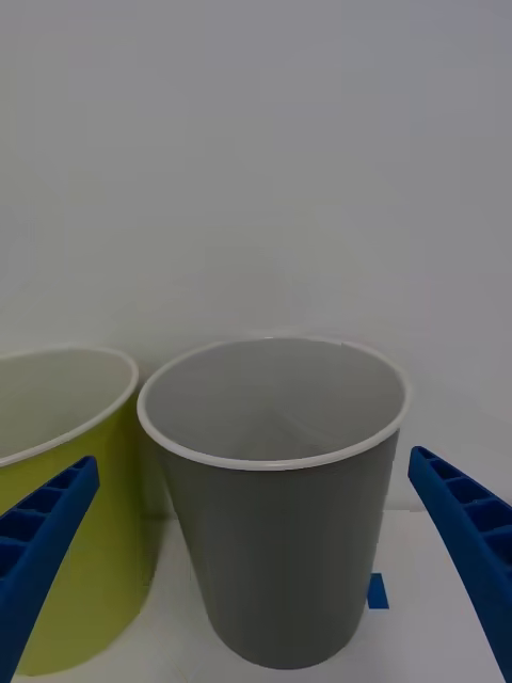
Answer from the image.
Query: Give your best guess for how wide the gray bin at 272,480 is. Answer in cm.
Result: Close to 17.2 centimetres.
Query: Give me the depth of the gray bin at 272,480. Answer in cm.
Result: Approximately 24.2 centimetres.
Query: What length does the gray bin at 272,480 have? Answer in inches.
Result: I'd guess 11.0 inches.
